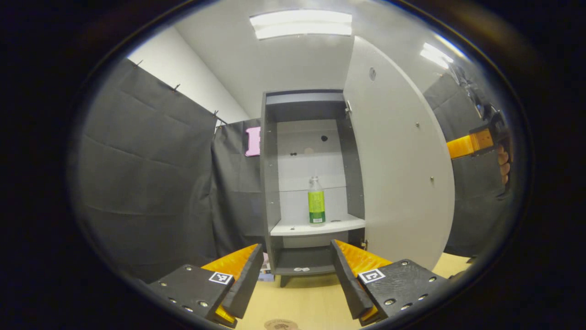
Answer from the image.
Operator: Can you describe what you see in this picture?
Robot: A gripper with two orange and black fingers faces an open grey cabinet with a green-labelled bottle on its shelf, with black curtains on the left.
Operator: Can you tell if pixel 233,196 is closer to the camera than the door near 398,160?
Robot: No.
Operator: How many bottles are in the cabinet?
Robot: One bottle.
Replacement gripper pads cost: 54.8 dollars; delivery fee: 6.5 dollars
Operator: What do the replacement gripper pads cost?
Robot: The replacement gripper pads cost 54.8 dollars.
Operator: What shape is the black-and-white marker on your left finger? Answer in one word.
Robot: Square
